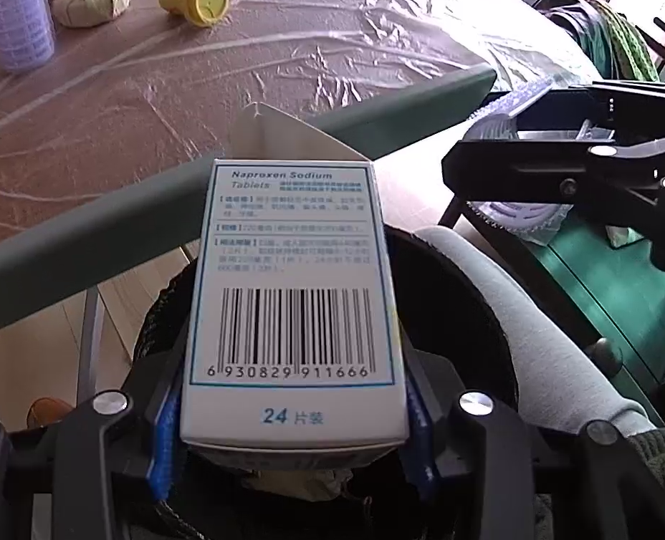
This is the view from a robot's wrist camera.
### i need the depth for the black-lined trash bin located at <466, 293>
Around 29.1 centimetres

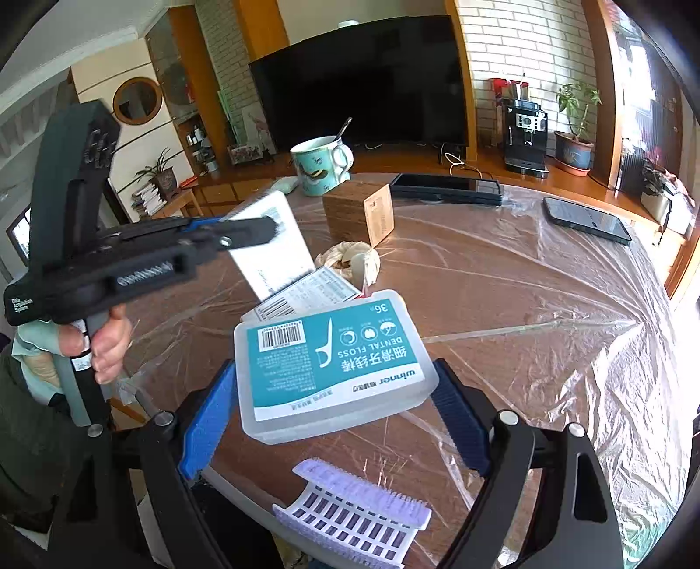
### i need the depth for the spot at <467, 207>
Around 29.7 centimetres

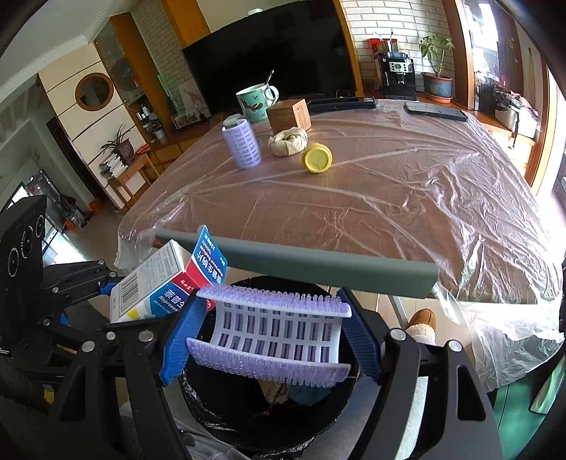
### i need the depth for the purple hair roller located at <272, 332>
Around 9.3 centimetres

